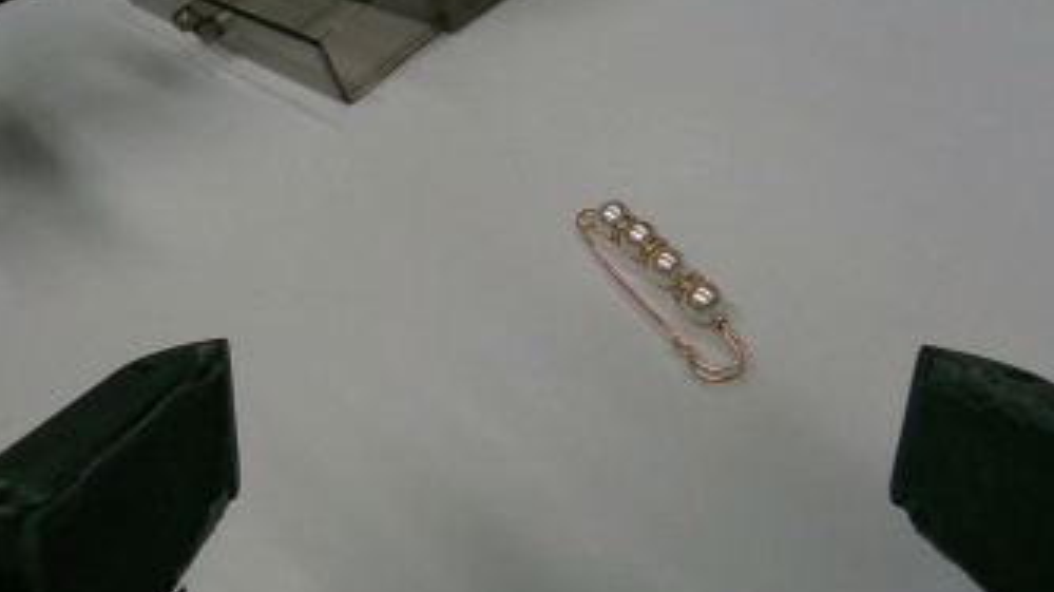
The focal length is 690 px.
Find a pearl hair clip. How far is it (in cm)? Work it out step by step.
Pixel: (609, 223)
Endpoints: (640, 310), (687, 268)
Span in pixels = sqrt((687 - 640)**2 + (310 - 268)**2) = 63 px
Physical span ~ 1.8 cm
Distance from the camera = focal length * physical span / span in pixels = 690 * 1.8 / 63 = 19.7 cm
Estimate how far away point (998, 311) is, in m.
0.174
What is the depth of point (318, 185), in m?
0.270
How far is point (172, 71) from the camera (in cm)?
36.2
